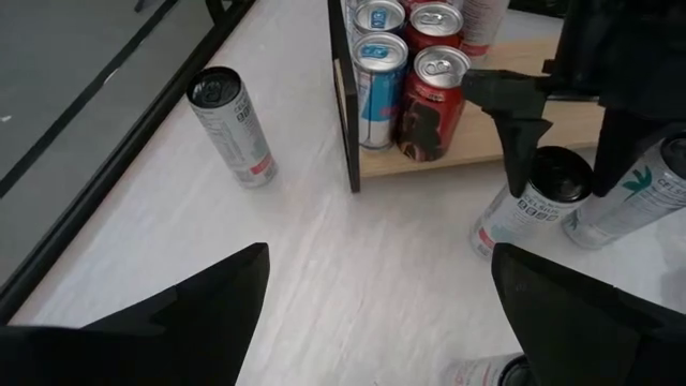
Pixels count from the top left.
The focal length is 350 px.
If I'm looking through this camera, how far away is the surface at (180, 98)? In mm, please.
535 mm
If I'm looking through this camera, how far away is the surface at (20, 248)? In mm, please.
1323 mm
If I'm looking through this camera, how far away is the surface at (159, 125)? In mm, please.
510 mm
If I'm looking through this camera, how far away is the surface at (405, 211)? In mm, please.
438 mm
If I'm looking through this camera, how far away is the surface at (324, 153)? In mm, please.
481 mm
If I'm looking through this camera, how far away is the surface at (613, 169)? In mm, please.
273 mm
